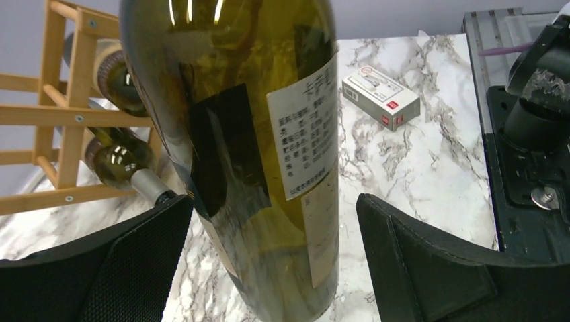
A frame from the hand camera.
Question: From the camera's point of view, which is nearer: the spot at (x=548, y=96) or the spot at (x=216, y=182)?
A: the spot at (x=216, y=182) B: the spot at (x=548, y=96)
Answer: A

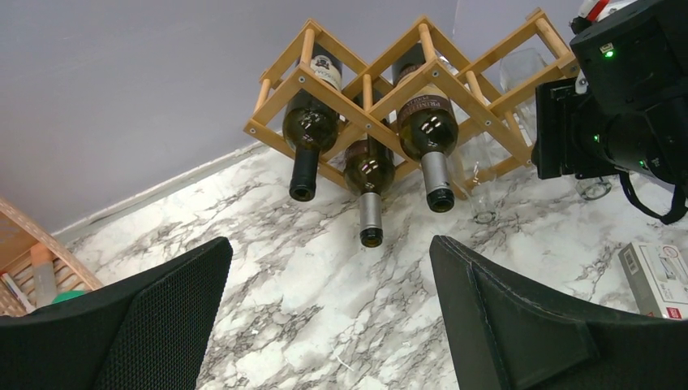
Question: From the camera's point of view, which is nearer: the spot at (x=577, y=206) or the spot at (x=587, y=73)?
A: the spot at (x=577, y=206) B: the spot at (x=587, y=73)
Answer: B

